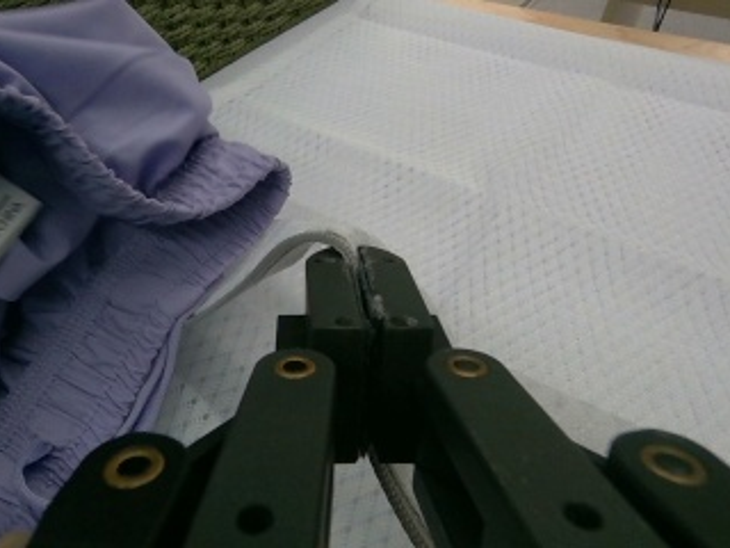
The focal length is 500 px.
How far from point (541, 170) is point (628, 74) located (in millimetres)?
123

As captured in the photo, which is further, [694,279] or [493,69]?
[493,69]

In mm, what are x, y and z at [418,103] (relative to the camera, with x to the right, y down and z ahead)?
(31, -101, 299)

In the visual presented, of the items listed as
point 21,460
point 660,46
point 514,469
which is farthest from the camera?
point 660,46

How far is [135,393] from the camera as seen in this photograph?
0.16m

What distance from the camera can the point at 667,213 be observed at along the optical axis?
0.23 m

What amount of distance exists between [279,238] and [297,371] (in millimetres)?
153

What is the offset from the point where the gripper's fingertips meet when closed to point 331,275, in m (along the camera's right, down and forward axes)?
(-0.006, -0.006, -0.014)

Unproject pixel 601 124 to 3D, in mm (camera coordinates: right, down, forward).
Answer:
(129, -83, 284)

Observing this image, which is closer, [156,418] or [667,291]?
[156,418]

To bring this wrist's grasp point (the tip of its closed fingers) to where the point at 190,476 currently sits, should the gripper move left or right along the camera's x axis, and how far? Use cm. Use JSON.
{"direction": "left", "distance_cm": 2.0}

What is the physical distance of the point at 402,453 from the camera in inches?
3.28

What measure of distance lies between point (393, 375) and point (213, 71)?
306mm

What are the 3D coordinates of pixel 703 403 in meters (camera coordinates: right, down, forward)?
(0.111, 0.043, 0.173)

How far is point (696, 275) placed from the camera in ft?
0.69

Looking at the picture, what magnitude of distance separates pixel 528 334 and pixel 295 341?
0.411 ft

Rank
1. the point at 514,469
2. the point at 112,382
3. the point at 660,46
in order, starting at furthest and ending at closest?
the point at 660,46
the point at 112,382
the point at 514,469

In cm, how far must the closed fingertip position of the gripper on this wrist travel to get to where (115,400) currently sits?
10.1

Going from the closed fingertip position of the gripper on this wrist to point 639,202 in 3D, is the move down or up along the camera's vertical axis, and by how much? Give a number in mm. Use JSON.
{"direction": "up", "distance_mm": 40}

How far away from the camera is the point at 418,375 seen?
78 millimetres

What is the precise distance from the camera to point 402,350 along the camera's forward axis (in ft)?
0.27

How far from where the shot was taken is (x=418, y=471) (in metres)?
0.08

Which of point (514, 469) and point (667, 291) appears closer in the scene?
point (514, 469)

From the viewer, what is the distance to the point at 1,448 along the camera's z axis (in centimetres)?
13.8

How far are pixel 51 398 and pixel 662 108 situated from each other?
1.095 ft

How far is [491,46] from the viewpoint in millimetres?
350
